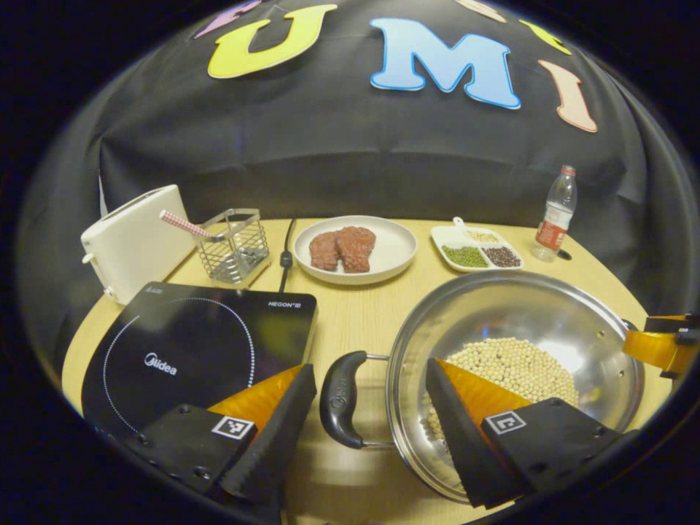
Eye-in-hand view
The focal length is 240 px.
How far off is point [246, 152] from whoever took this picture?
=> 0.451 m
Find the real distance, not the image one, between point [192, 141] and point [351, 90].
=> 0.408 m
For this image, is point [379, 304] less than 0.57 m away from the camera?
=> Yep
Which is nearer to us in this shot, point [351, 90] or point [473, 338]?
=> Point [473, 338]
dist point [379, 304] to point [473, 338]?
=> 0.131 m
Please give distance of point [230, 372] from point [408, 122].
=> 0.547 m
Pick the nearer of point [192, 141] and point [230, 372].
=> Point [230, 372]
Estimate the distance from the camera to point [408, 122].
=> 0.397 m
